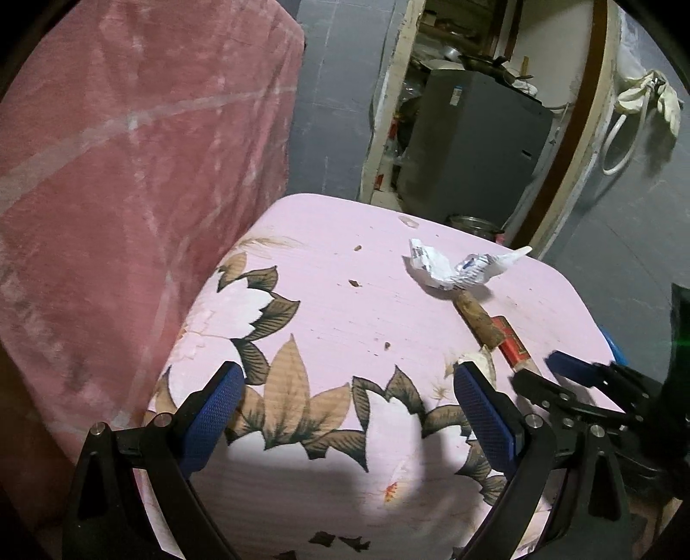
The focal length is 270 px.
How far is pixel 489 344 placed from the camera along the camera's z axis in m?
0.176

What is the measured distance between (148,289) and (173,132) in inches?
4.02

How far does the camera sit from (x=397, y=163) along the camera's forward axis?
1.489m

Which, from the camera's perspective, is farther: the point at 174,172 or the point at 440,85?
the point at 440,85

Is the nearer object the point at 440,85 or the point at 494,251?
the point at 494,251

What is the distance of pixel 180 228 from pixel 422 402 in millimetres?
205

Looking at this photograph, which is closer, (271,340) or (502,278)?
(271,340)

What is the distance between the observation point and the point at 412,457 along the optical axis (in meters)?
0.113

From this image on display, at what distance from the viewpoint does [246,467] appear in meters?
0.093

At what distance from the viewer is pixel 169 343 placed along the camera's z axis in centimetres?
13.4

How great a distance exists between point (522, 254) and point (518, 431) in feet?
0.563

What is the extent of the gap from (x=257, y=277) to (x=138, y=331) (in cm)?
9.4

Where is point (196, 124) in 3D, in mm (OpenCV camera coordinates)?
(-112, -123, 145)

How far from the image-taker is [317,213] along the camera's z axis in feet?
0.889

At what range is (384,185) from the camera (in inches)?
62.35

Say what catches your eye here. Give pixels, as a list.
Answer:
- wrapper (457,267)
- pink blanket (130,172)

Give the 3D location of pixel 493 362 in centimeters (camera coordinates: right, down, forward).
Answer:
(11.0, 5.4, 17.2)

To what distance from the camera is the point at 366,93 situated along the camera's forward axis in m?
0.513
